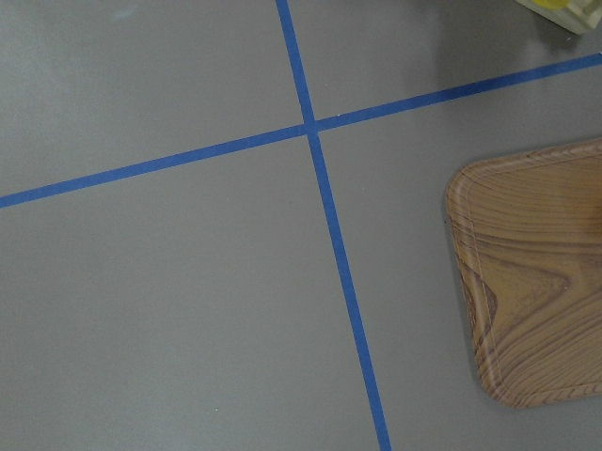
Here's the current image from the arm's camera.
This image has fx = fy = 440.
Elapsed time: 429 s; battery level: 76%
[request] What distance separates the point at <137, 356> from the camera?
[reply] around 40.1 cm
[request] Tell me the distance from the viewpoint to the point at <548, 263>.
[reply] around 37.0 cm
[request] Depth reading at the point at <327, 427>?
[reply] around 39.6 cm
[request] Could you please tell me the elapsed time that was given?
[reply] The elapsed time given is 429 s.
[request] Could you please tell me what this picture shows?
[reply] It shows a grey surface marked with crossing blue lines, with part of a wood-grain tray on the right and part of a pale and yellow object in the top right corner.
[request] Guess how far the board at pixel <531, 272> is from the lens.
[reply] around 37.0 cm
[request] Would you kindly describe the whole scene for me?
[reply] The view looks down on a plain grey surface, where two blue lines cross each other. A brown tray with a wood-grain pattern and rounded corners is partly visible at the right edge. At the top right corner, a pale object with some yellow on it is cut off by the edge of the picture.
